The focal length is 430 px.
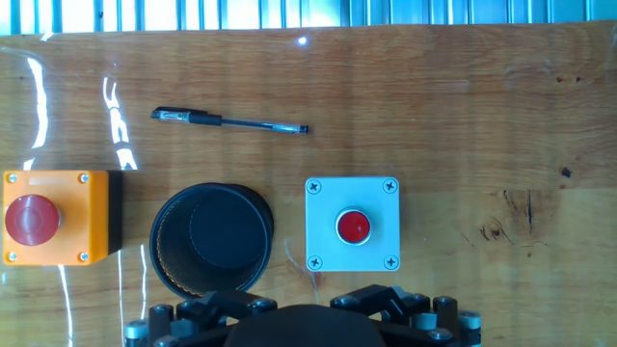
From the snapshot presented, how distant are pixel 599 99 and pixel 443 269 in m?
0.23

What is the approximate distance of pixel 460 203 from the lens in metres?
0.43

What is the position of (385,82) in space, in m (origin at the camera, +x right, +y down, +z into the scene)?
(0.072, -0.085, 0.425)

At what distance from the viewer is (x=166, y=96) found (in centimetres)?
42.0

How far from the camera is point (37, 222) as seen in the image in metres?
0.33

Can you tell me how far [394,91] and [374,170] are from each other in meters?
0.08

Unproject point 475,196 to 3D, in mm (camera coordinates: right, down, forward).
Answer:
(161, 26, 427)

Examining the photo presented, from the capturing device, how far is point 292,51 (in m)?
0.42

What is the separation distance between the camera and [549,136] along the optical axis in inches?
16.87

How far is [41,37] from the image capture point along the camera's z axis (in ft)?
1.37

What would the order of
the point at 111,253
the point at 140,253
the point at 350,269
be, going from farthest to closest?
the point at 140,253
the point at 111,253
the point at 350,269

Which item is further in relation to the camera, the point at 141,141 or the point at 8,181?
the point at 141,141

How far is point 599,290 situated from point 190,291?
0.39m

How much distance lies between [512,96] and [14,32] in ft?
1.59

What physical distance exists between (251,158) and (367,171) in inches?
4.50

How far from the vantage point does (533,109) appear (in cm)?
42.8

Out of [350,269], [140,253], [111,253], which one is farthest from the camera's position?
[140,253]

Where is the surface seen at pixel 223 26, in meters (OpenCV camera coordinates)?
(-0.085, -0.139, 0.423)

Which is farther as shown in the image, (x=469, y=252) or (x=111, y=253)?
(x=469, y=252)

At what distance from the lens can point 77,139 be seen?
0.42 meters

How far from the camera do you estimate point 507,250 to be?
1.403 feet

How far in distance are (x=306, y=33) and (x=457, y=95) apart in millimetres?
160
